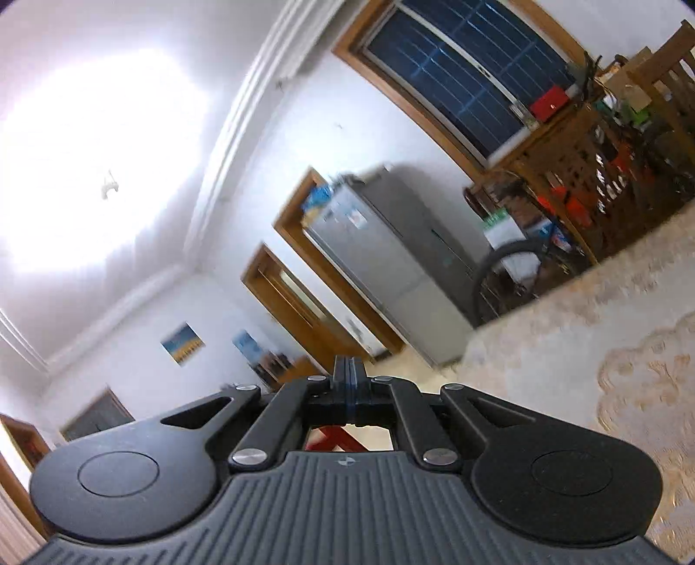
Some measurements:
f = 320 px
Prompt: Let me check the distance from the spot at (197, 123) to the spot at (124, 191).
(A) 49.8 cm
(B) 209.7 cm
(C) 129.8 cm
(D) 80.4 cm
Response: D

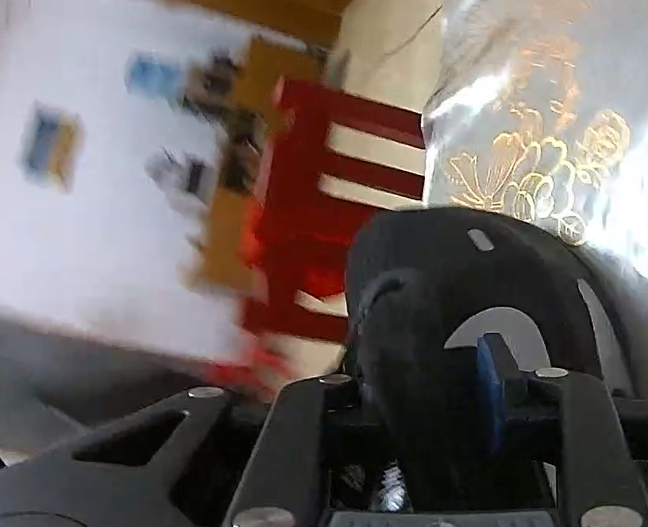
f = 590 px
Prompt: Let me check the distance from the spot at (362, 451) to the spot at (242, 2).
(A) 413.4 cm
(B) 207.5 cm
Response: A

